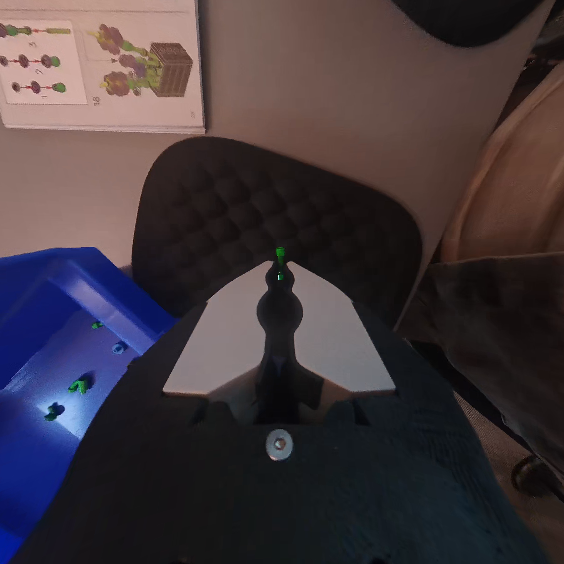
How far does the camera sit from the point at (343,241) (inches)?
I'd say 5.8 inches.

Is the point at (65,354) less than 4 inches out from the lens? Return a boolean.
false

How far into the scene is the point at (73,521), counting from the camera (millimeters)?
Close to 41 millimeters.

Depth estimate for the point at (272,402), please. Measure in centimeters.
Roughly 18.0 centimeters.

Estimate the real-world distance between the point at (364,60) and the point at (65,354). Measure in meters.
That's roughly 0.284 meters.

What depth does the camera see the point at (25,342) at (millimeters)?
That's 150 millimeters.

